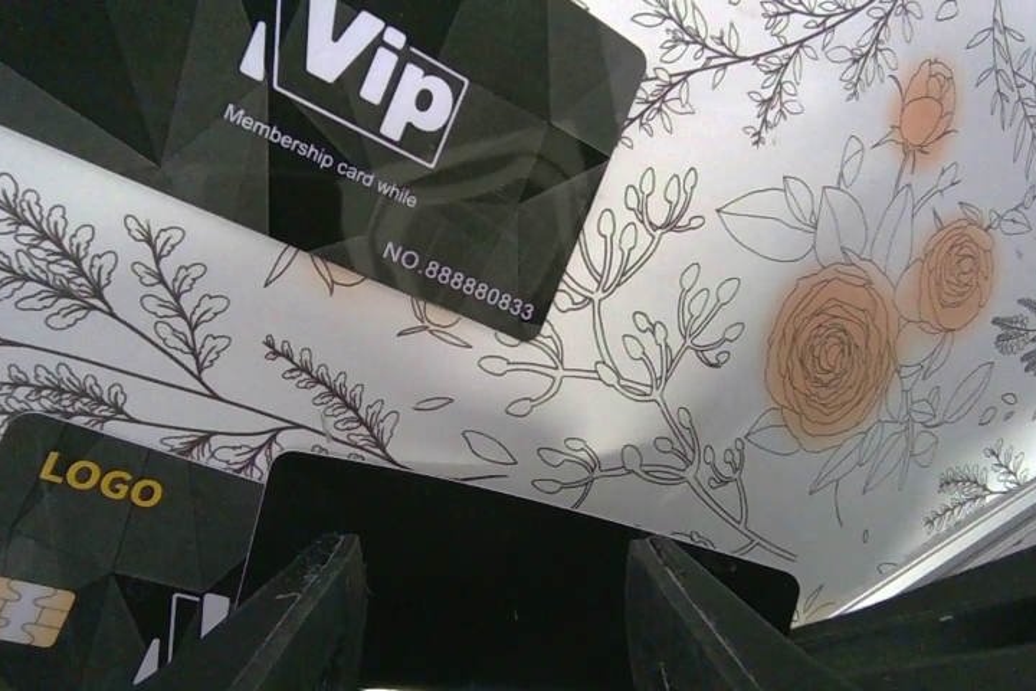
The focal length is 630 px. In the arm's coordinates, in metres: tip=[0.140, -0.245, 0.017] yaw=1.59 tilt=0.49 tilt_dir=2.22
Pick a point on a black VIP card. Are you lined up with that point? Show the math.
Black VIP card: pixel (392, 130)
Where the gripper would land: (468, 533)
Error right in the image ≈ -0.011 m
Error up in the image ≈ 0.066 m
Image right, in the arm's axes = (cos(yaw), sin(yaw)) = (cos(1.59), sin(1.59)) = (-0.019, 1.000)
Image up, in the arm's axes = (-sin(yaw), cos(yaw)) = (-1.000, -0.019)
Move = error right * image right + error up * image up = -0.011 * (-0.019, 1.000) + 0.066 * (-1.000, -0.019) = (-0.066, -0.012) m
Target = tip + move = (0.140, -0.245) + (-0.066, -0.012) = (0.074, -0.257) m
Length of the move = sqrt((-0.066)^2 + (-0.012)^2) = 0.067 m
Lined up (within 0.02 m)? 0.067 >= 0.02, so no
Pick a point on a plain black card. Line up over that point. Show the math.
Plain black card: pixel (494, 567)
Where the gripper would land: (468, 533)
Error right in the image ≈ 0.004 m
Error up in the image ≈ -0.007 m
Image right, in the arm's axes = (cos(yaw), sin(yaw)) = (cos(1.59), sin(1.59)) = (-0.019, 1.000)
Image up, in the arm's axes = (-sin(yaw), cos(yaw)) = (-1.000, -0.019)
Move = error right * image right + error up * image up = 0.004 * (-0.019, 1.000) + (-0.007) * (-1.000, -0.019) = (0.007, 0.004) m
Target = tip + move = (0.140, -0.245) + (0.007, 0.004) = (0.147, -0.241) m
Length of the move = sqrt(0.007^2 + 0.004^2) = 0.008 m
Lined up before moving (within 0.02 m)? 0.008 < 0.02, so yes
